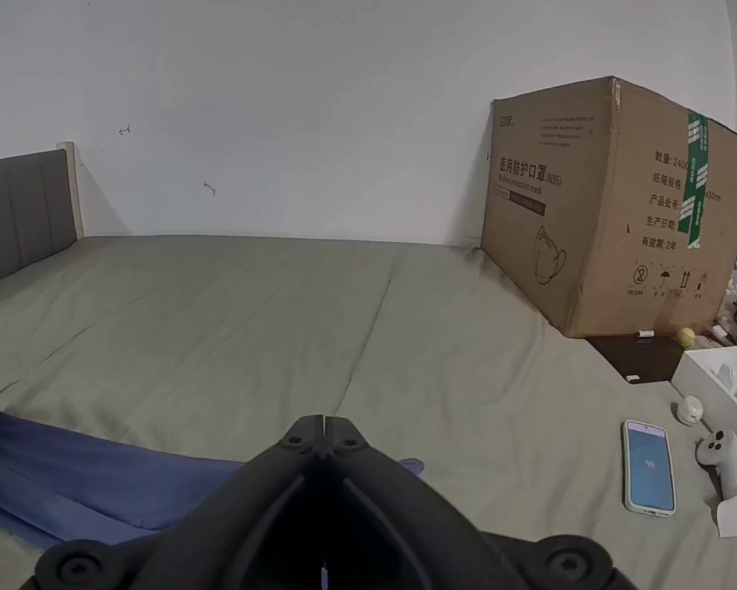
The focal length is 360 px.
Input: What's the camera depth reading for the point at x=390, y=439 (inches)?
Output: 15.5
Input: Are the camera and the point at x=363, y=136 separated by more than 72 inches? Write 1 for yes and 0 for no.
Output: 0
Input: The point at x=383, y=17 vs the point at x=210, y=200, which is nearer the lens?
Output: point at x=383, y=17
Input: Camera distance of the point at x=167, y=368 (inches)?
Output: 18.0
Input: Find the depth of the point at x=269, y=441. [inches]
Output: 14.5
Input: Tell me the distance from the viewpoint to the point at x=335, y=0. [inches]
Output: 33.6
